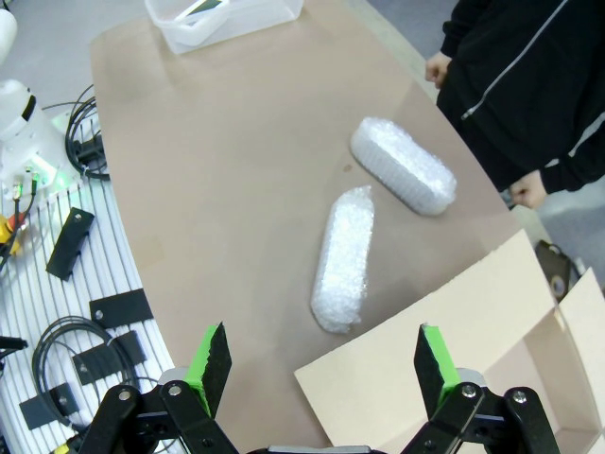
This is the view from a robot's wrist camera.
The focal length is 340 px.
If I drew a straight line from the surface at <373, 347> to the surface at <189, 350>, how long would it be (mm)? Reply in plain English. Estimated: 248mm.
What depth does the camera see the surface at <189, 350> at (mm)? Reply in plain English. It's 425mm away.
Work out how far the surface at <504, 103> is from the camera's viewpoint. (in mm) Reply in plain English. Looks like 555mm.
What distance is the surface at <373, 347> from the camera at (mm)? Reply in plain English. That's 324mm.
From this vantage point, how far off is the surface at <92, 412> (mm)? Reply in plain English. Roughly 491mm.
